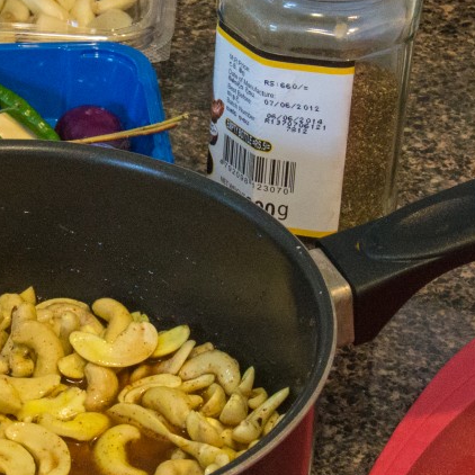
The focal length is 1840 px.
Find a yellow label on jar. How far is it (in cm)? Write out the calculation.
Position in the image: (280, 134)
Opposite edges: (225, 28), (320, 235)
Apparent span = sqrt((320 - 225)^2 + (235 - 28)^2) = 228 px
Real span: about 7.1 cm
Distance from the camera = focal length * real span / apparent span = 1840 * 7.1 / 228 = 57.3 cm
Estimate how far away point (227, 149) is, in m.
0.593
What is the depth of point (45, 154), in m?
0.534
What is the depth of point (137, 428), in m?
0.514
